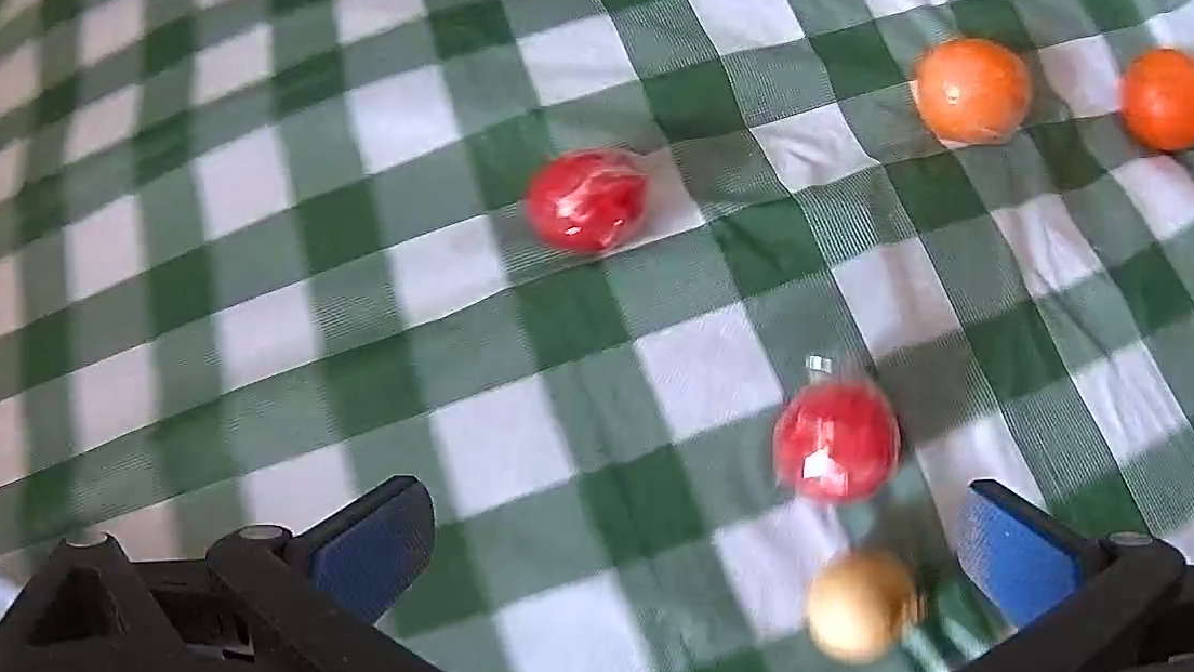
Starting a slow upward pan at the bottom of the picture, which would a viewer see before the other: the red fruit at (x=835, y=442) or the tan fruit at (x=862, y=604)?

the tan fruit

Rotating the image by a full turn, which half holds the red fruit at (x=835, y=442), left or right?

right

